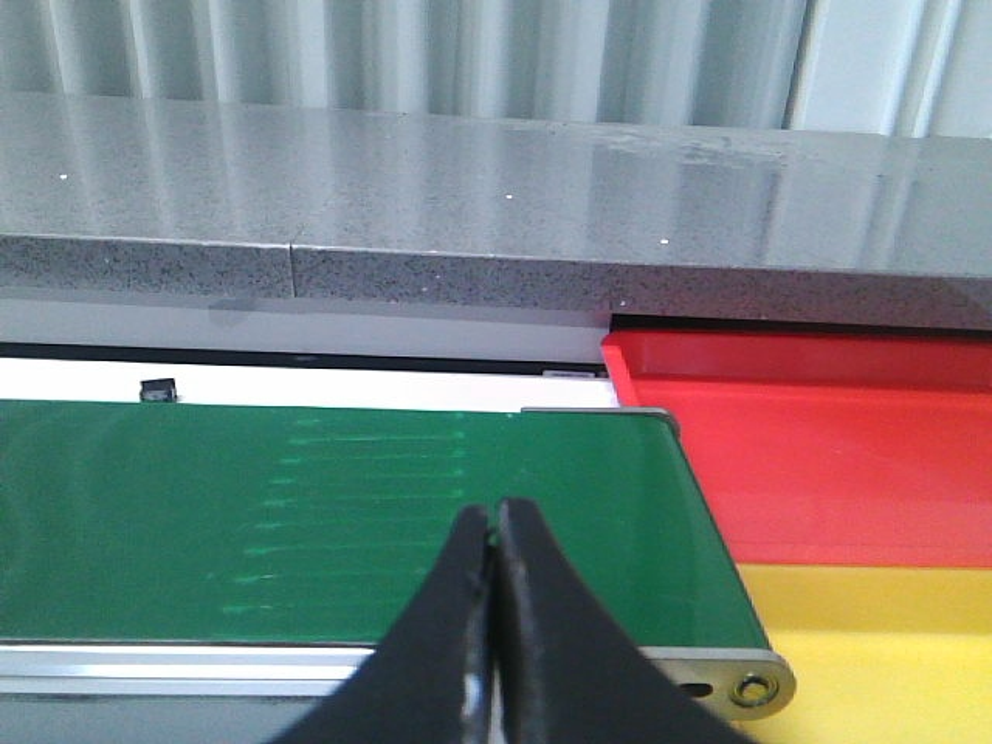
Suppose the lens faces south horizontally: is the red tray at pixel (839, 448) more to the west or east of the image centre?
west
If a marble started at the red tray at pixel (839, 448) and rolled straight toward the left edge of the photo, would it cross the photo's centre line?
yes
